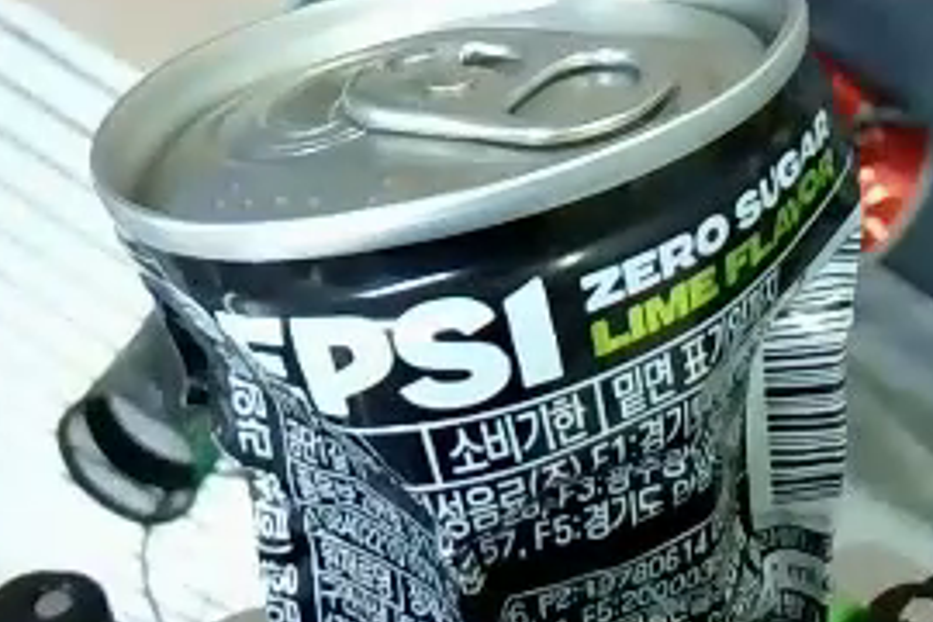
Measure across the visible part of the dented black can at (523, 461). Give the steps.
True size ≈ 5.5 cm
Endpoints: (258, 548), (839, 358)
Size in the image = √((839 − 258)² + (548 − 358)²) = 611 px
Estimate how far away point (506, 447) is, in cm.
9.9
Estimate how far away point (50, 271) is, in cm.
67.5
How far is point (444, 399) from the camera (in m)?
0.097
